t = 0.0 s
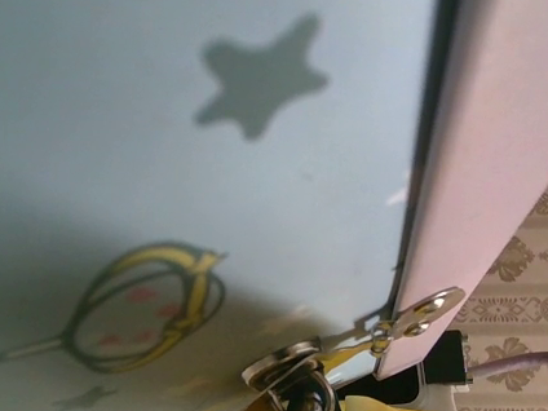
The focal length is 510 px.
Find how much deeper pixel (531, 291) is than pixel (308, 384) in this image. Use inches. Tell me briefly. Approximately 21.8 inches.
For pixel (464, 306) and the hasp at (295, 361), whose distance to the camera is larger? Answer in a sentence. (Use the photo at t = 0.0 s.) Pixel (464, 306) is deeper.
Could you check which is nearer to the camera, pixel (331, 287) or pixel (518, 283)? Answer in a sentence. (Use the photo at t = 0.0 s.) I'd say pixel (331, 287).
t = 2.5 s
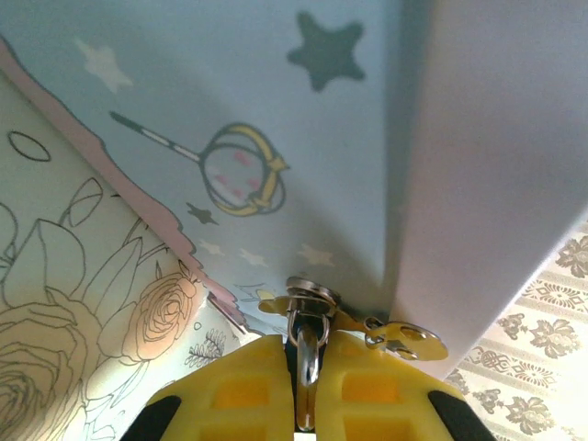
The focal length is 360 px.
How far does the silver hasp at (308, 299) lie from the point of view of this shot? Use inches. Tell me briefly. Roughly 3.1 inches.
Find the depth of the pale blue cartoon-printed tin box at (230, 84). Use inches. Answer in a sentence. It's 1.7 inches away.
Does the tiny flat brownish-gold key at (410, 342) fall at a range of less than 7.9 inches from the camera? yes
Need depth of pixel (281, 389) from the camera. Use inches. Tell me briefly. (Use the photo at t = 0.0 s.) Around 3.1 inches.
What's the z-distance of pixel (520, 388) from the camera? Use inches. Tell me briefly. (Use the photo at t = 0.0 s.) About 23.9 inches from the camera.
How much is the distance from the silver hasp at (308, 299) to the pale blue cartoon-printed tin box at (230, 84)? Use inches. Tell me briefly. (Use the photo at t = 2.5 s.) Somewhere around 2.0 inches.
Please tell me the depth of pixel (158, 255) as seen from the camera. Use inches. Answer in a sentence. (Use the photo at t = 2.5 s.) The camera is 3.7 inches from pixel (158, 255).
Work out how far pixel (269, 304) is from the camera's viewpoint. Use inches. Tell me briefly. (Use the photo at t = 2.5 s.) 3.7 inches, roughly.
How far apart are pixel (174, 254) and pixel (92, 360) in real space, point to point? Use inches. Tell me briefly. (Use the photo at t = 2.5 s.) About 1.3 inches.
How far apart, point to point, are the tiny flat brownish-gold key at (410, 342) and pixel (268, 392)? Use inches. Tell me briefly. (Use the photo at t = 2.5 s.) roughly 1.4 inches
